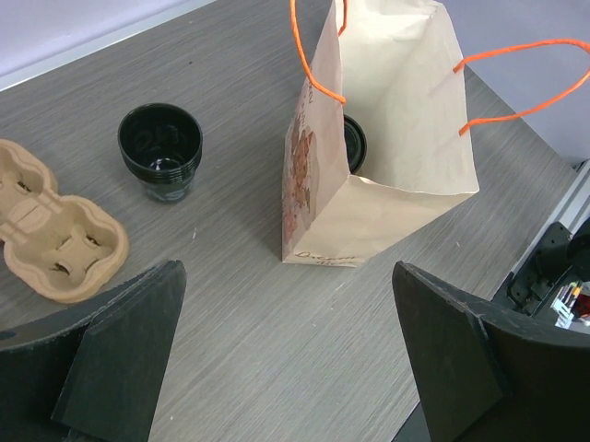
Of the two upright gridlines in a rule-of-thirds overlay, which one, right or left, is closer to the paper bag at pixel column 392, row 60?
Right.
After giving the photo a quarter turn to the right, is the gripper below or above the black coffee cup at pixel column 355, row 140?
Above.
